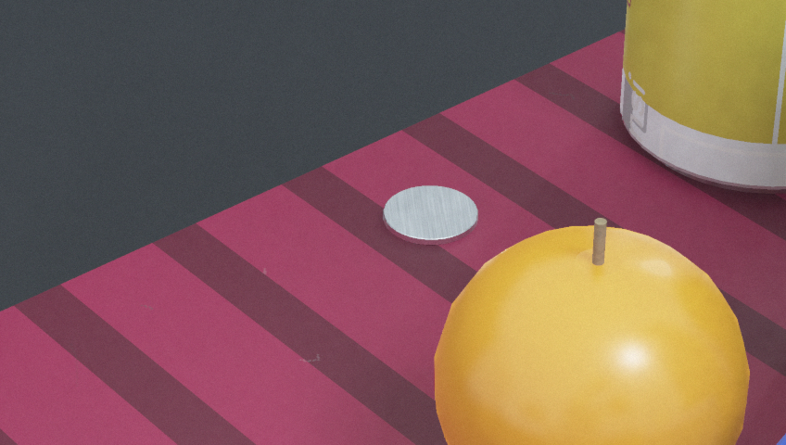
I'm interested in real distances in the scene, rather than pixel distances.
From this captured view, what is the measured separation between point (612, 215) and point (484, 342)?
0.439ft

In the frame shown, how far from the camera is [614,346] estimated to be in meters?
0.475

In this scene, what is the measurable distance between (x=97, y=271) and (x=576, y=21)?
20.69 inches

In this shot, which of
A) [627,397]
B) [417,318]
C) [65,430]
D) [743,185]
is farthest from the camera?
[743,185]

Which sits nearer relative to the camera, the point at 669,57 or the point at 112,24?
the point at 669,57

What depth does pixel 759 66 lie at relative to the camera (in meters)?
0.593

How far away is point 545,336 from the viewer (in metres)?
0.477

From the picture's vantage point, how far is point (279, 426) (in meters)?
0.541

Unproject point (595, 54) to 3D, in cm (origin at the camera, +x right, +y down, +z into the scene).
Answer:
(5.7, -4.8, 67.6)

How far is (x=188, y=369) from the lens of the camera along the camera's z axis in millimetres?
558

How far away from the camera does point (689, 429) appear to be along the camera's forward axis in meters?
0.479

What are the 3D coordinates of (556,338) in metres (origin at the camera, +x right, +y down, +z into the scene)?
(0.033, 0.023, 0.476)

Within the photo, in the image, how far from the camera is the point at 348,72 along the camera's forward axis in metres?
0.996

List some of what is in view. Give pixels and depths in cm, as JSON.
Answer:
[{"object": "coin", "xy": [430, 215], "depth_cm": 60.6}]

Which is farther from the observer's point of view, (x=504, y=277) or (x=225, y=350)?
(x=225, y=350)

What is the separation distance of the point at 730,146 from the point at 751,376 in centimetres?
7.6

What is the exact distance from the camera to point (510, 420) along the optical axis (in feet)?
1.572

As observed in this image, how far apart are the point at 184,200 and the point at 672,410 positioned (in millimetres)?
512
